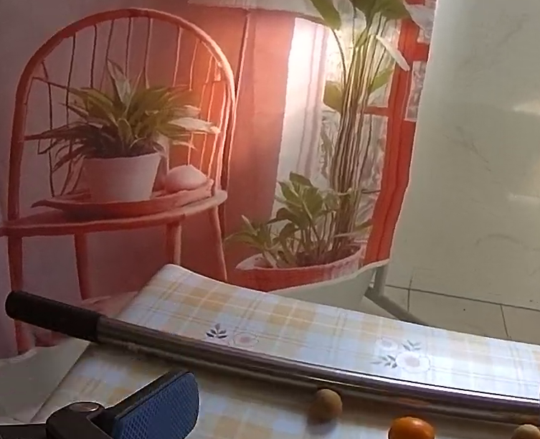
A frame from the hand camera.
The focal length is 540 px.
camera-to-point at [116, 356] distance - 0.524m
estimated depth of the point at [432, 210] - 1.511m
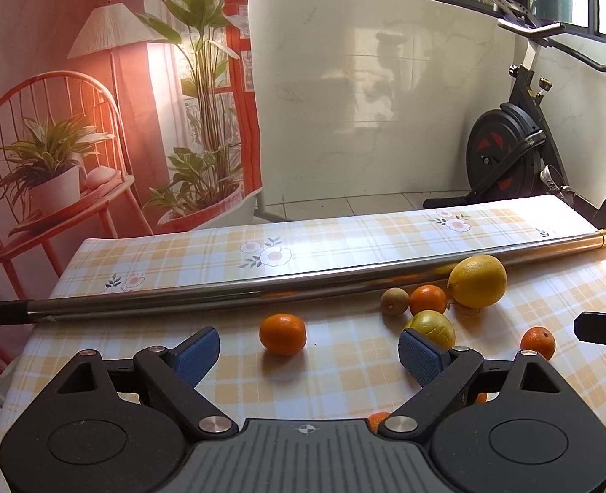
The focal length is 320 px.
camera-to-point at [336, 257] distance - 0.377m
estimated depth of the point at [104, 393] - 0.063m
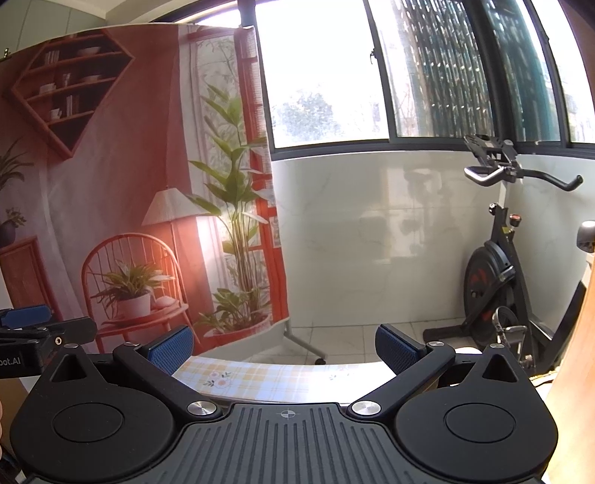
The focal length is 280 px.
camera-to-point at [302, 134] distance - 1.502m
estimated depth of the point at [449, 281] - 1.435m
